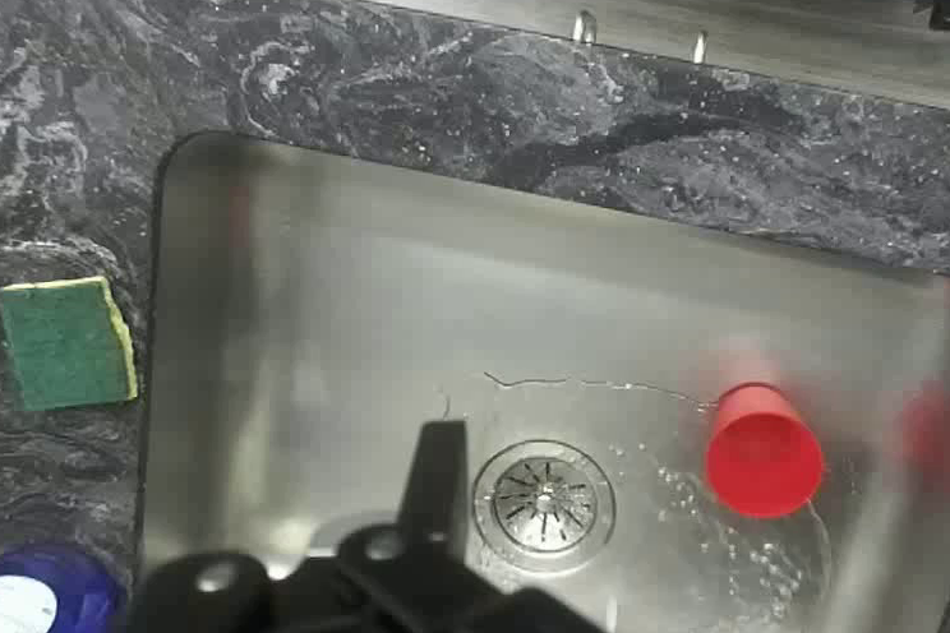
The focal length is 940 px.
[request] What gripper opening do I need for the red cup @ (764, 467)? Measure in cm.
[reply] Roughly 7.9 cm.
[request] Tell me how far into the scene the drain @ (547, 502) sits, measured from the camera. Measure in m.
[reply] Roughly 0.747 m.
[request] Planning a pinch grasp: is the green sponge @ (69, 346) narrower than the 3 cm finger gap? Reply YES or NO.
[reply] NO.
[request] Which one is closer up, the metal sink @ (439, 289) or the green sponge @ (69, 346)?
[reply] The green sponge.
